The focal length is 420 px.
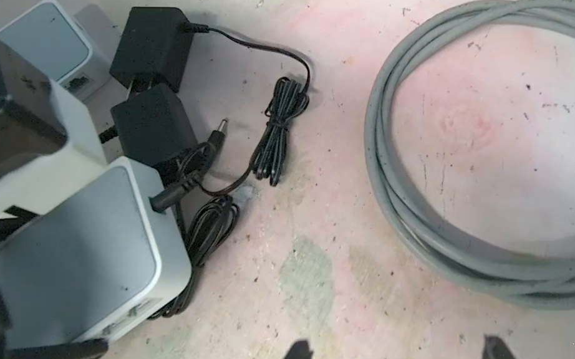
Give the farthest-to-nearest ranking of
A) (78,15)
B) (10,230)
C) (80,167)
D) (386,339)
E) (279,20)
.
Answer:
(78,15)
(279,20)
(10,230)
(386,339)
(80,167)

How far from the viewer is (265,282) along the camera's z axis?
0.257m

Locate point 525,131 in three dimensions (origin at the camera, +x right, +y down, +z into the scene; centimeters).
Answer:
(14.9, -2.7, 23.7)

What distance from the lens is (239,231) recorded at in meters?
0.270

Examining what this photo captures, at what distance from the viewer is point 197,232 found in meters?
0.270

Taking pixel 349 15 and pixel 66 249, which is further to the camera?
pixel 349 15

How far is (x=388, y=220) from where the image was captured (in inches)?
9.30

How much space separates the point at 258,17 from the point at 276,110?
8.3cm

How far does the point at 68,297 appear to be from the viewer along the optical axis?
0.763ft

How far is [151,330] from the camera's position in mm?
267

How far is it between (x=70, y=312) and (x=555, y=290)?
23.5 cm

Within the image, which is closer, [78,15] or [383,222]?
[383,222]

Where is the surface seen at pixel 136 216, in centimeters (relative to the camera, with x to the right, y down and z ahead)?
(-6.8, 1.5, 23.0)

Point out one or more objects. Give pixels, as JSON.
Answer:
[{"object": "grey cable coil", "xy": [533, 149]}]

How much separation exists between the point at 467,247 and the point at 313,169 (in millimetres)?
102

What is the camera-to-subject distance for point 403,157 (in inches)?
10.03

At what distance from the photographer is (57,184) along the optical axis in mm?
161

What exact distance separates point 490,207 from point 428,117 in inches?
2.58
